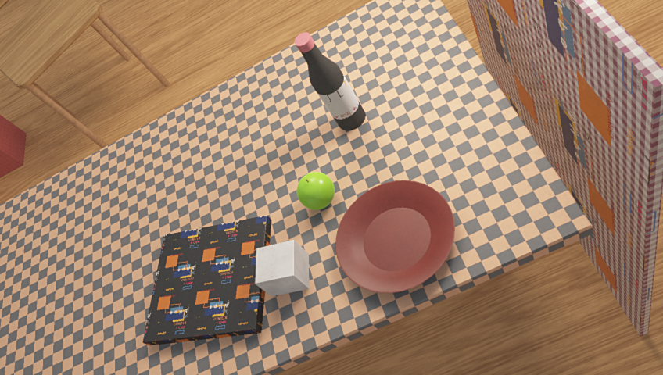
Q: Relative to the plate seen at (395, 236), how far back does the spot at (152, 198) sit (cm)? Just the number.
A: 30
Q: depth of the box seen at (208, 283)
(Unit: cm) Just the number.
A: 108
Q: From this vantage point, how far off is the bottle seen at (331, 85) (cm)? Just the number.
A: 105
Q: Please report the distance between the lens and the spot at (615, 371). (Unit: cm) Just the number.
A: 132
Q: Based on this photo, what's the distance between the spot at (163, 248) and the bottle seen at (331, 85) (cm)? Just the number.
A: 47
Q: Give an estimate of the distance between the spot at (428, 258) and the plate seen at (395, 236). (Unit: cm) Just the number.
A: 8
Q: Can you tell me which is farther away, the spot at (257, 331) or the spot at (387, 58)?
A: spot at (387, 58)
